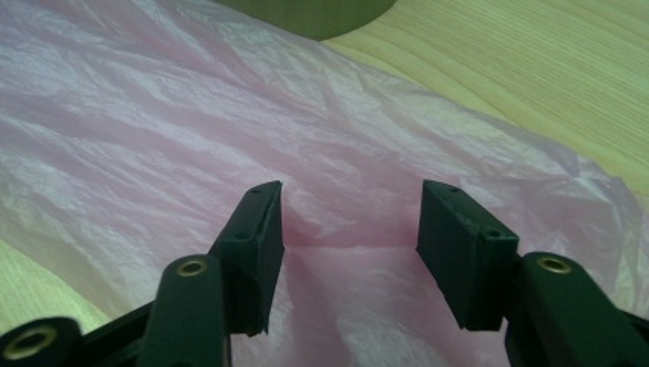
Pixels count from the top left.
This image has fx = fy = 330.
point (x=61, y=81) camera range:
14.0cm
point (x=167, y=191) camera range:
10.6cm
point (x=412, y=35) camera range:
16.8cm
